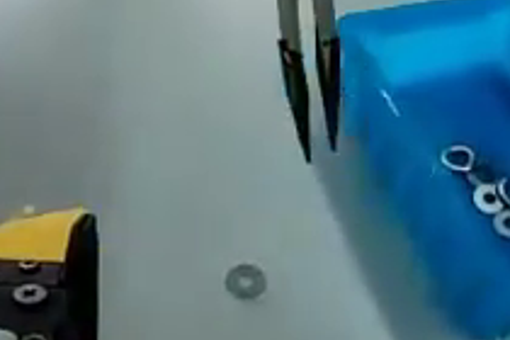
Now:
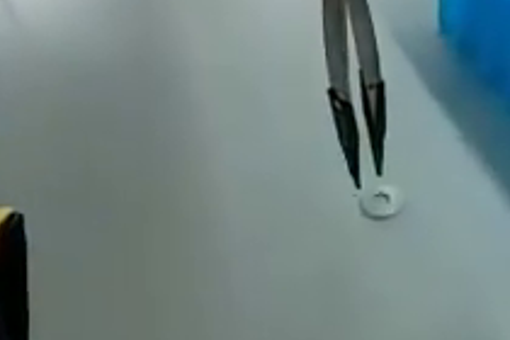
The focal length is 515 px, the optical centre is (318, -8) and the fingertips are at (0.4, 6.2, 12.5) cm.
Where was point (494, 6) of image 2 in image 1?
[390, 101]
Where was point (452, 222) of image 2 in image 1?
[316, 313]
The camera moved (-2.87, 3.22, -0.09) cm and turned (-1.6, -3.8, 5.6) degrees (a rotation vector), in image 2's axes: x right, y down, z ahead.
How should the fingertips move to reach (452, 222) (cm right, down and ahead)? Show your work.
Same point in image 1: (316, 313)
Lens distortion: too large to triangulate
Depth by eye ≈ 17.4 cm
Right of the camera ≈ 5.0 cm
Down from the camera ≈ 8.6 cm
Offset = (right, down, depth) - fingertips = (5.0, 8.6, 17.4) - (0.4, 6.2, 12.5) = (4.6, 2.4, 4.9) cm
Between the fingers? no
